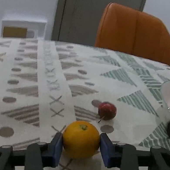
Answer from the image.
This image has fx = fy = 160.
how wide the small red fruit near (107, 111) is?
1.0 in.
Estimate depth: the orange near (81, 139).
5.4 in.
